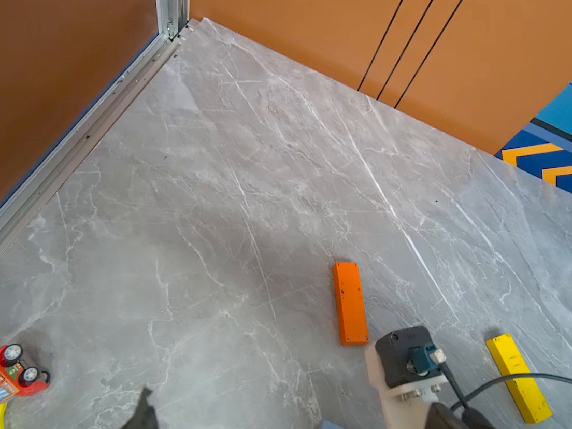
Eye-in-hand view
Operator: How far away does the spot at pixel (x=46, y=125) sit from the point where this was shot? A rough figure will do.
Robot: 44 cm.
Operator: How far away does the spot at pixel (x=16, y=356) sit from the point where this was shot? A rough figure will do.
Robot: 28 cm.
Operator: How far away does the spot at pixel (x=328, y=270) sit from the point where this was shot? A rough figure will do.
Robot: 42 cm.
Operator: How far away does the spot at pixel (x=339, y=191) sit from the point where this was shot? A rough figure will do.
Robot: 49 cm.
Operator: How far away does the spot at pixel (x=448, y=423) sit from the point where this was shot? A rough figure will do.
Robot: 8 cm.
